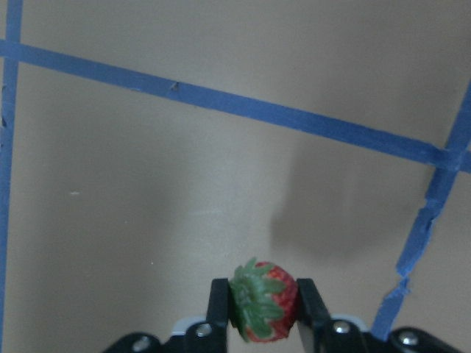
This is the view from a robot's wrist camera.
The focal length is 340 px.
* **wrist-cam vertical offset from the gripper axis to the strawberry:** up by 17 millimeters
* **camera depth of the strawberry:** 132 millimeters
